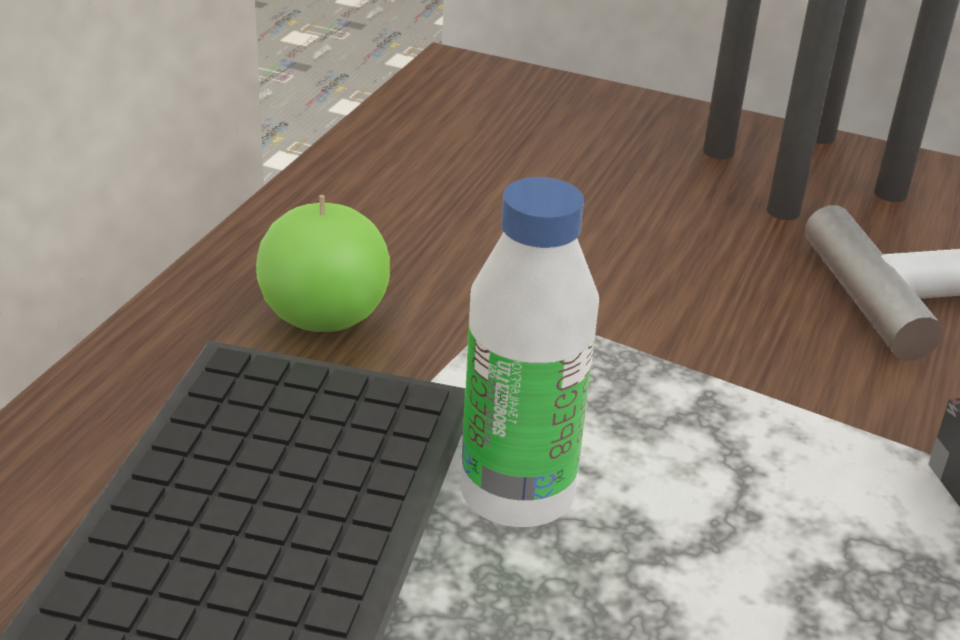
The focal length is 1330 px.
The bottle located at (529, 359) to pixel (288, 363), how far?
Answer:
Approx. 152 millimeters.
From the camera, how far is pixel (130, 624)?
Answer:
Approx. 479 millimeters.
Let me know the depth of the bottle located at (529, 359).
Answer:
Approx. 504 millimeters.
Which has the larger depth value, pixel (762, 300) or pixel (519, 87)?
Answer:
Pixel (519, 87).
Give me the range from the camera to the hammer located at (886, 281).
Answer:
Approx. 677 millimeters.
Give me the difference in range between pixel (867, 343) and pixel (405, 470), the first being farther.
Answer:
Approx. 123 millimeters.
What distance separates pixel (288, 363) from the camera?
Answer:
Approx. 611 millimeters.
